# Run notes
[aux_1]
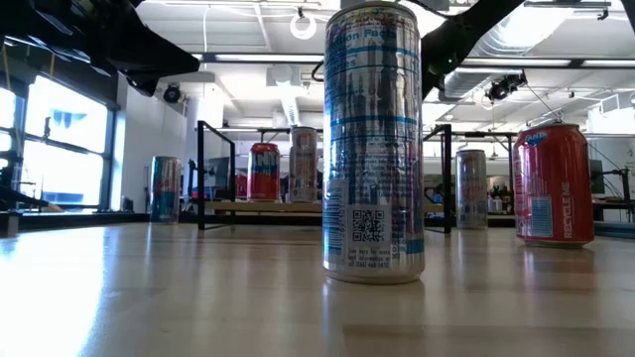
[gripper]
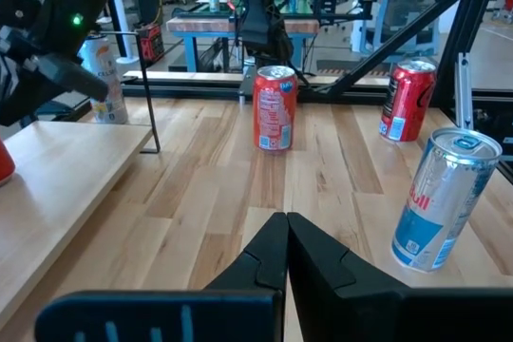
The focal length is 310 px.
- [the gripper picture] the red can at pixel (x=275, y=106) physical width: 6.4 cm
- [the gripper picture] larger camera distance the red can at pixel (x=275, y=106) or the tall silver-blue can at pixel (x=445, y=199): The red can
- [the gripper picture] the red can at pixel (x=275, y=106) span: 12.5 cm
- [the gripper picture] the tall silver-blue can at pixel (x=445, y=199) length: 14.2 cm
